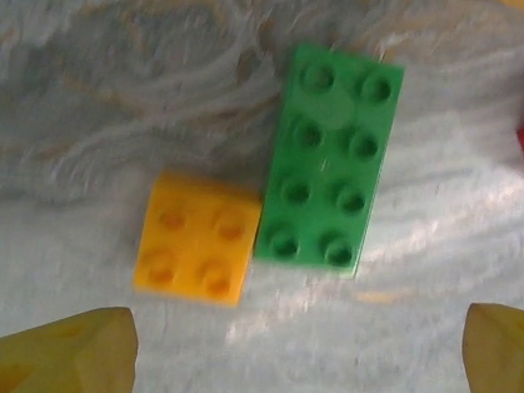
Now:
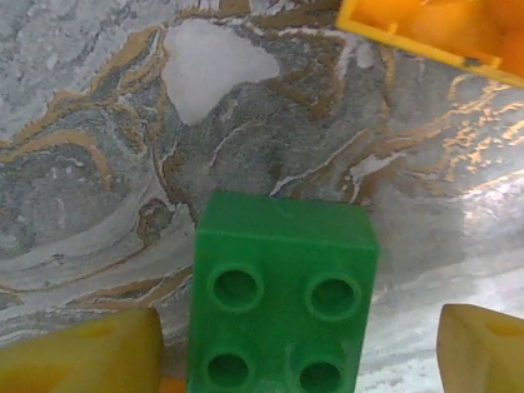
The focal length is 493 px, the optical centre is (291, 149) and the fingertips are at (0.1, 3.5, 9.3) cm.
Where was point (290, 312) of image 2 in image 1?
[350, 102]
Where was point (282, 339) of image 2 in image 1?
[343, 120]
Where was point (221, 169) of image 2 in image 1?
[297, 32]
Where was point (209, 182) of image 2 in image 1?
[288, 40]
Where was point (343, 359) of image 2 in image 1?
[377, 140]
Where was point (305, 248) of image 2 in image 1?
[363, 62]
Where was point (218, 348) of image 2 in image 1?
[307, 120]
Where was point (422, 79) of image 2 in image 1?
out of view
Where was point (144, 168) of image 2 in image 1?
[247, 27]
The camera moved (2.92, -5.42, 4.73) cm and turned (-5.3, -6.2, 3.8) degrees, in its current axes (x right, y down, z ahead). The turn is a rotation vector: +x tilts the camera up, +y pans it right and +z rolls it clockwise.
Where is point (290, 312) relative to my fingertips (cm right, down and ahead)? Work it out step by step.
Match in image 1: (350, 102)
Lens distortion: small
Without the rotation = (350, 102) rotated by (5.3, 6.2, -3.8) degrees = (401, 48)
Shift in y = 48 - 312 = -264 px
Pixels from centre = 48 - 149 = -101 px
Depth = (focal length · move down - pixels from centre · move ahead) / shift = (493 · (-5.42) - (-101) · 4.73) / (-264) = (-2672.06 - (-477.73)) / (-264) = -2194.33 / (-264) = 8.3 cm
Right of the camera = (x - centre x) · depth / focal length = (290 - 291) · 8.3 / 493 = 0.0 cm
Down from the camera = (y - centre y) · depth / focal length = (312 - 149) · 8.3 / 493 = 2.7 cm
From the fingertips = (right, down, depth) - fingertips = (0.0, 2.7, 8.3) - (0.1, 3.5, 9.3) = (-0.1, -0.8, -1.0) cm
Between the fingers? maybe
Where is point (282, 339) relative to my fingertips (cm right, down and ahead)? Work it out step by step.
Match in image 1: (343, 120)
Lens distortion: small
Without the rotation = (343, 120) rotated by (5.3, 6.2, -3.8) degrees = (395, 68)
Shift in y = 68 - 339 = -271 px
Pixels from centre = 68 - 149 = -81 px
Depth = (focal length · move down - pixels from centre · move ahead) / shift = (493 · (-5.42) - (-81) · 4.73) / (-271) = (-2672.06 - (-383.13)) / (-271) = -2288.93 / (-271) = 8.4 cm
Right of the camera = (x - centre x) · depth / focal length = (282 - 291) · 8.4 / 493 = -0.2 cm
Down from the camera = (y - centre y) · depth / focal length = (339 - 149) · 8.4 / 493 = 3.2 cm
From the fingertips = (right, down, depth) - fingertips = (-0.2, 3.2, 8.4) - (0.1, 3.5, 9.3) = (-0.3, -0.3, -0.9) cm
Between the fingers? yes
